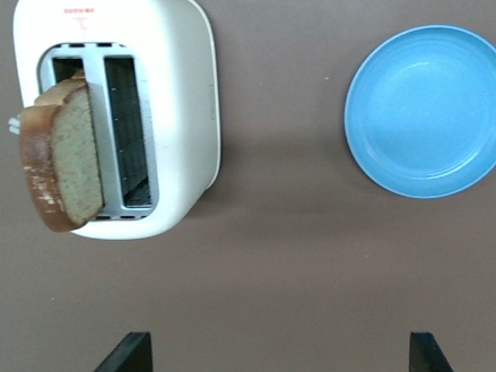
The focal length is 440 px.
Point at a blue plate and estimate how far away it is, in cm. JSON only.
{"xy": [431, 114], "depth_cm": 51.7}
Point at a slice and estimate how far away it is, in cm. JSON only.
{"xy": [59, 150], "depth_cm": 30.6}
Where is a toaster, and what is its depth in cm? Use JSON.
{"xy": [139, 37], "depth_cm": 34.2}
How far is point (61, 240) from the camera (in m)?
0.562
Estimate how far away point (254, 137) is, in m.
0.527
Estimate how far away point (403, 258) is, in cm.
57.3
